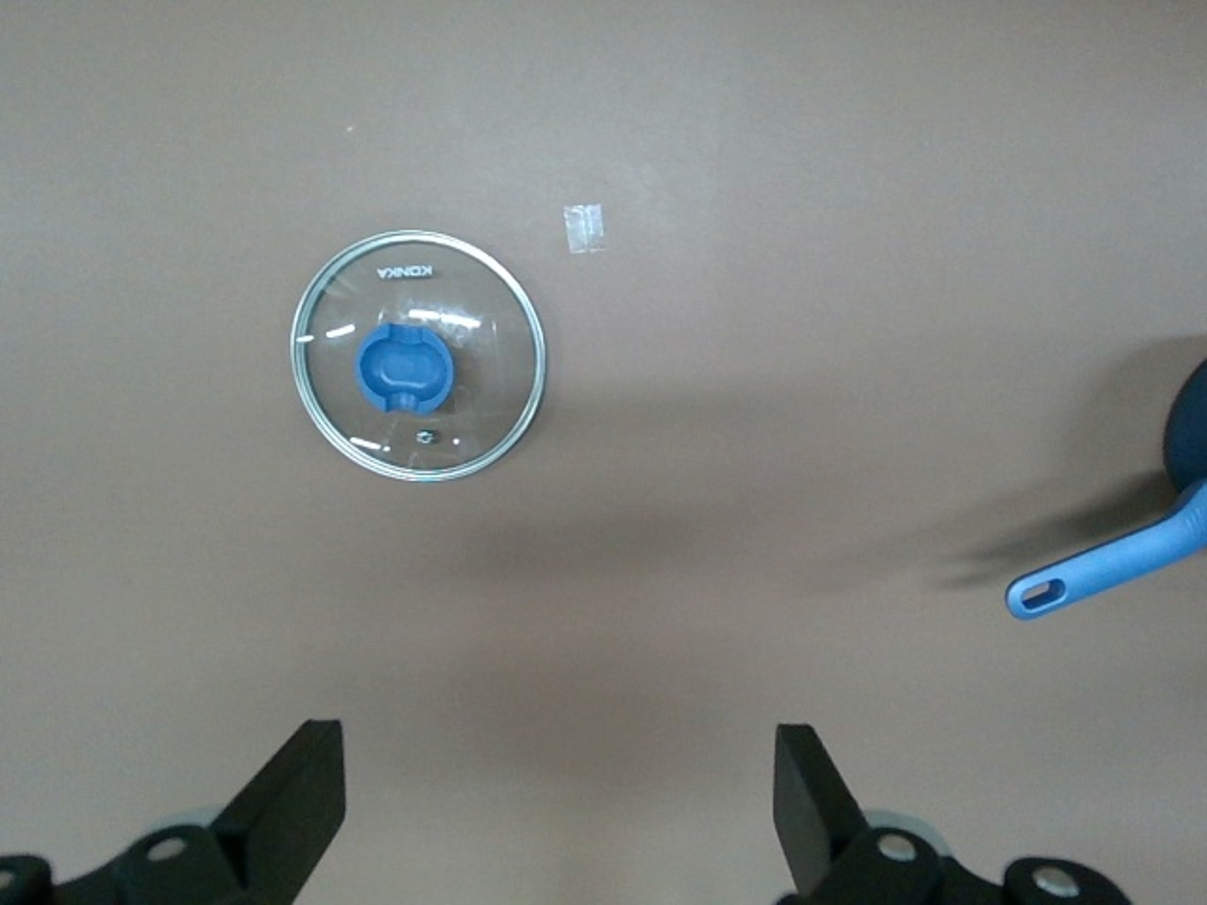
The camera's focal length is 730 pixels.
Operator: In standard pixel coordinates, does the handle have a larger x-coordinate than the blue knob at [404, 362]?
Robot: Yes.
Operator: In a mirrored copy of the camera image, which side of the blue knob would the handle appear on: left or right?
Robot: Left.
